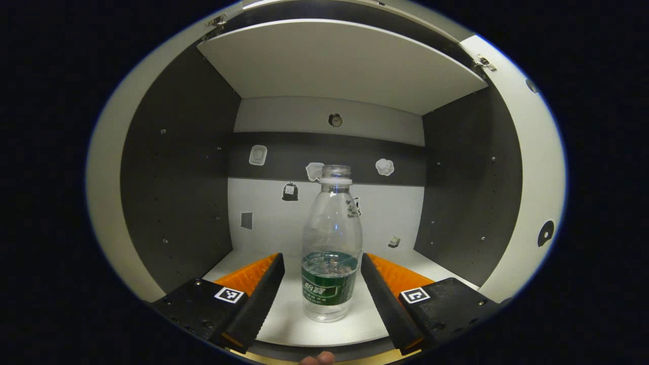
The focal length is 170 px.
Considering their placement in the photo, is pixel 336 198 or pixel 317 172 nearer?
pixel 336 198

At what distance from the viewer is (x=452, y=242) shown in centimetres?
24.1

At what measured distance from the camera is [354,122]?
347mm

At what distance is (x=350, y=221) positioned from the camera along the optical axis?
14.3cm

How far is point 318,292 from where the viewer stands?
13.2cm

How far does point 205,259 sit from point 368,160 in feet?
1.334

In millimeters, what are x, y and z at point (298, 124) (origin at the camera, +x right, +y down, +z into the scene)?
(-57, -150, 333)

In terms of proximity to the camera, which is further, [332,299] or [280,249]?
[280,249]

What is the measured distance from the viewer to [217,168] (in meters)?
0.272

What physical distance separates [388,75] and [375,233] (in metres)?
0.389

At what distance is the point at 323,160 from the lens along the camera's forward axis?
338mm

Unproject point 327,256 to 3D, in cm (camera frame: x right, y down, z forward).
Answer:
(0.3, 7.5, 13.5)

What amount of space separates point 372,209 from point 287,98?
14.15 inches

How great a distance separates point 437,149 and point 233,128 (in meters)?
0.492

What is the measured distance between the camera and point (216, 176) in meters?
0.268

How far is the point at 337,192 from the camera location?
5.73 inches

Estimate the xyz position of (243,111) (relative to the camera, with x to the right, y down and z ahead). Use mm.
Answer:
(-193, -199, 316)

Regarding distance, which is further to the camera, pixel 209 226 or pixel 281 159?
pixel 281 159

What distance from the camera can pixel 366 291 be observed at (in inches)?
8.71

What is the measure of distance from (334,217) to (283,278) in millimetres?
227

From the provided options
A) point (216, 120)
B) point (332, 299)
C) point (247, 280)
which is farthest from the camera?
point (216, 120)

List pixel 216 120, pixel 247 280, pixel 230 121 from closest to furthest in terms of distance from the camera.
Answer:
1. pixel 247 280
2. pixel 216 120
3. pixel 230 121

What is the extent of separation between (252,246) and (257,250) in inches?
0.59
